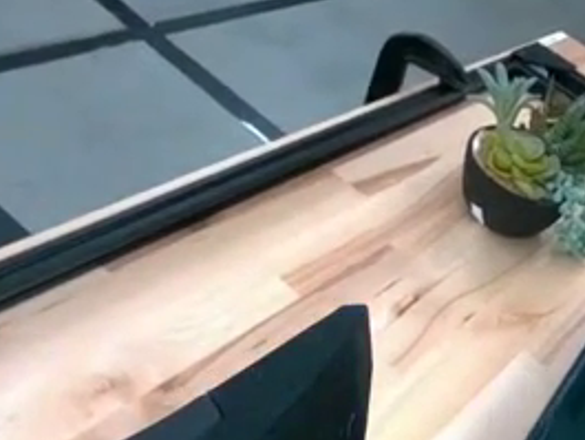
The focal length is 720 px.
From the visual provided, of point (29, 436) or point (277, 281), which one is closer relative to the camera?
point (29, 436)

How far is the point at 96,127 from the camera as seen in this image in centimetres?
195.7

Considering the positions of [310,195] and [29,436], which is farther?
[310,195]

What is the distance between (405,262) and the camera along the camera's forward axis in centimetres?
55.0

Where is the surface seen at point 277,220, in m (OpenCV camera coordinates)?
(-0.009, 0.000, 0.560)

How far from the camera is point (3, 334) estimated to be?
0.455 m

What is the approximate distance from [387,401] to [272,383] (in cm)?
39.2

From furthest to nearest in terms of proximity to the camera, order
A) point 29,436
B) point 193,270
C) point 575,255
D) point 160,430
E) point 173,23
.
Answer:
point 173,23
point 575,255
point 193,270
point 29,436
point 160,430

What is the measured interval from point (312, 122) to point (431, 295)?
1.632 m

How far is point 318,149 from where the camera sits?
0.611 meters

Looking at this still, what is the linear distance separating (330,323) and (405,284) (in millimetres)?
441

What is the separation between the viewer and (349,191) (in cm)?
59.9

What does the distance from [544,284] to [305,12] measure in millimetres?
2211

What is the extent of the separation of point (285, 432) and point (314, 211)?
502 mm

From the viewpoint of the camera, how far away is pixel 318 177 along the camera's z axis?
1.981ft

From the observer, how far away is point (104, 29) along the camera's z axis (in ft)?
7.528

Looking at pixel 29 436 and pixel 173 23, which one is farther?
pixel 173 23

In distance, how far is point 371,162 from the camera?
632mm

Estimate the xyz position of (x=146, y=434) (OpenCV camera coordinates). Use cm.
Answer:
(-1.3, 2.0, 7.2)

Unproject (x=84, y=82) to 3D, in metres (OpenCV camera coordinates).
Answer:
(-0.536, -0.368, 2.084)

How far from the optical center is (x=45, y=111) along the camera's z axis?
1.971 meters

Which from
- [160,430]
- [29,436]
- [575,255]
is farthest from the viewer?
[575,255]

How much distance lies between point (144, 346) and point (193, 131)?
1581 mm
